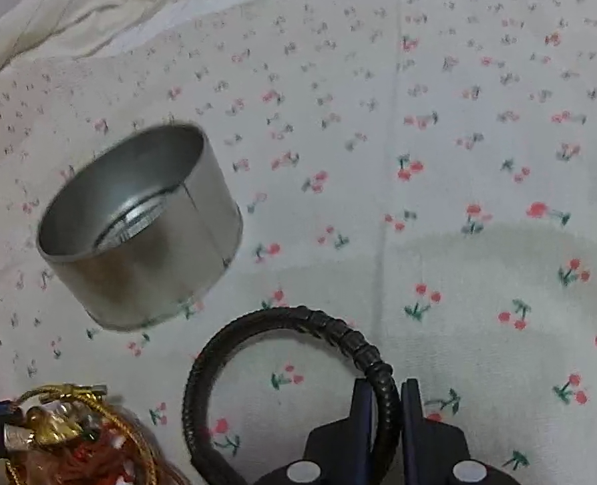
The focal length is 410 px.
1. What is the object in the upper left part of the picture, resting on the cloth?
It is an open, round, silver-coloured metal tin.
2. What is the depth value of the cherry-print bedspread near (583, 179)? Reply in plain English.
It's 14.8 centimeters away.
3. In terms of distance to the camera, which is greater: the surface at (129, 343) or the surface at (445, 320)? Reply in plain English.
The surface at (129, 343) sits farther back.
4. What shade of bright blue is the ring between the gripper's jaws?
It's black, not blue.
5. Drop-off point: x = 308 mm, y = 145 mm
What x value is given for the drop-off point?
The drop-off point's x value is 308 mm.
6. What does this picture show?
A gripper's dark jaws are around one side of a black ring on a white cherry-print cloth, with an open round metal tin and a bundle of gold cord and trinkets nearby.
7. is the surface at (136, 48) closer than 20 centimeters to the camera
Nope
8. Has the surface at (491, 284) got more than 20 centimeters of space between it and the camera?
Nope
